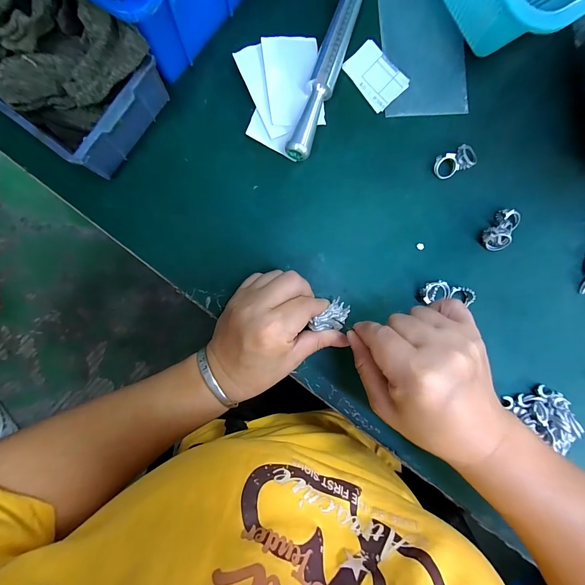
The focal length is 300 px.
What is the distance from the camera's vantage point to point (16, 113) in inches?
7.98

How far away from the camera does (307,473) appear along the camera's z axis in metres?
0.19

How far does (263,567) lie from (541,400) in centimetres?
29.7

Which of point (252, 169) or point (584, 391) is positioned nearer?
point (252, 169)

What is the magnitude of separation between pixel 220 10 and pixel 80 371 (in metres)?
1.06

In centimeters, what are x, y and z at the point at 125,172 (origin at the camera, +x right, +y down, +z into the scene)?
(-14.5, -10.5, 26.2)

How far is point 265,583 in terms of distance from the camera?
13.3cm

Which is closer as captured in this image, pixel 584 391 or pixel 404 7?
pixel 404 7

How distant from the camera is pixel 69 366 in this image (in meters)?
0.96

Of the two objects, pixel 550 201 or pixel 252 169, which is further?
pixel 550 201

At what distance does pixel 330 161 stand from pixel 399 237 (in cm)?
9.6

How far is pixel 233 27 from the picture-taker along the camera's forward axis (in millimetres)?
262

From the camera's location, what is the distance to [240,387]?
228 millimetres

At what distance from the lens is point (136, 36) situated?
19.2 centimetres

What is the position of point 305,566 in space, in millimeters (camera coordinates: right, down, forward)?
(7, 137, 150)

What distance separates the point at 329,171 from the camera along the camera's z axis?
276mm

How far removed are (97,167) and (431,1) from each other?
329mm

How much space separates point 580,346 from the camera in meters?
0.30

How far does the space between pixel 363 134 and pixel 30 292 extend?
1132mm

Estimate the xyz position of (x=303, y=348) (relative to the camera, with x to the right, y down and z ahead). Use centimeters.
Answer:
(0.9, 4.6, 24.5)

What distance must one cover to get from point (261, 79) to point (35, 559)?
1.102 ft
